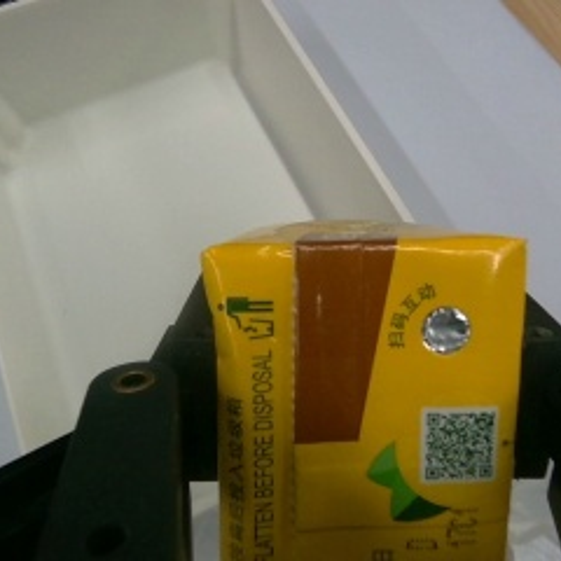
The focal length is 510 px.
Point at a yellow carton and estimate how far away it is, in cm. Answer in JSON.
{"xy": [370, 309], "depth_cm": 7.1}
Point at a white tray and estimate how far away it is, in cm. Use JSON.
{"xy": [146, 134], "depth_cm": 34.0}
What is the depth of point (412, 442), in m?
0.073
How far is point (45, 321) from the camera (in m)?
0.288
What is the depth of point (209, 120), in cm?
34.3
